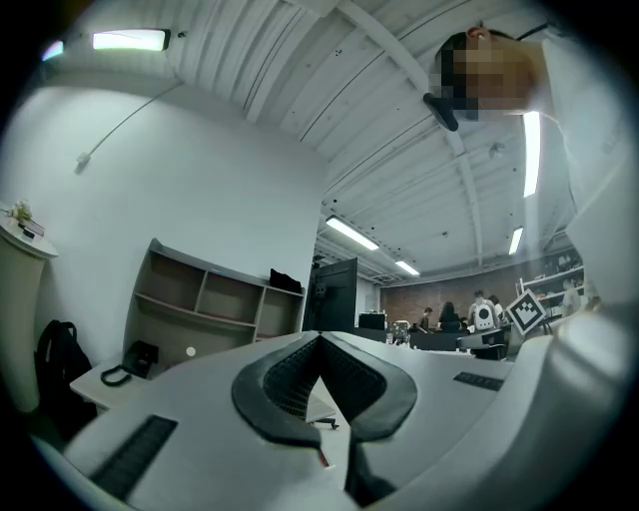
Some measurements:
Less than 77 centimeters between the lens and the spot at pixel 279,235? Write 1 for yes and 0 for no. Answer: 0
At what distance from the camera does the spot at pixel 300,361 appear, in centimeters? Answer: Approximately 8.3 centimeters
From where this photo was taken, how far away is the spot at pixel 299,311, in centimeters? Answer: Approximately 91.5 centimeters
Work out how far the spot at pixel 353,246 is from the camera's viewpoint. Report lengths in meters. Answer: Approximately 3.565 meters
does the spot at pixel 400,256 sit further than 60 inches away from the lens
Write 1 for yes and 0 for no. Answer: 1
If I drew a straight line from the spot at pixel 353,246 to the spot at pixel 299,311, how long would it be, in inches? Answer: Approximately 113.6 inches
